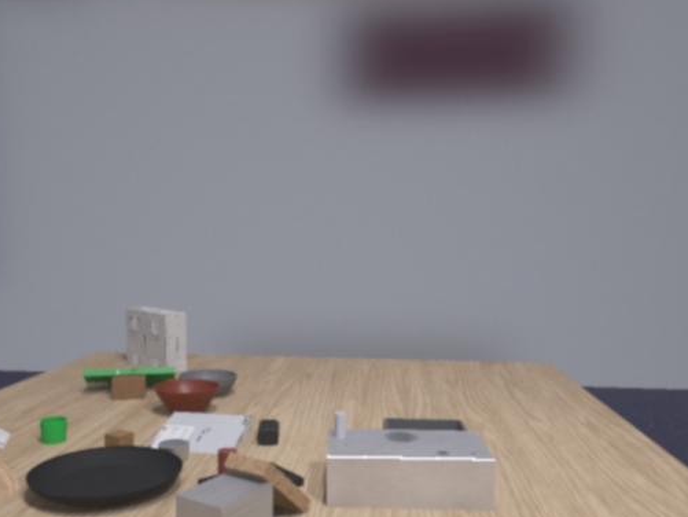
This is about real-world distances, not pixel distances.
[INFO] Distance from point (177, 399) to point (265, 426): 15.6 cm
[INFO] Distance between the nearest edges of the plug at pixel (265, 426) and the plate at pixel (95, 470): 11.8 cm
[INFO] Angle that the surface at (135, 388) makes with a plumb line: 0°
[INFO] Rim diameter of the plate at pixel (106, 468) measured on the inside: 14.1 cm
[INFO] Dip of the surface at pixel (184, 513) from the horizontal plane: 90°
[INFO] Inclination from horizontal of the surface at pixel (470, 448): 0°
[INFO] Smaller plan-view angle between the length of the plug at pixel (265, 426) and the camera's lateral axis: 85°
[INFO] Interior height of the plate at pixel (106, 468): 1.5 cm
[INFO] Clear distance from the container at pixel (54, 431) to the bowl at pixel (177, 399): 12.9 cm
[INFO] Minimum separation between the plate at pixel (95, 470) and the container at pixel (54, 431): 9.8 cm
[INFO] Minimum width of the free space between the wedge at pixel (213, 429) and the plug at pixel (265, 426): 1.3 cm
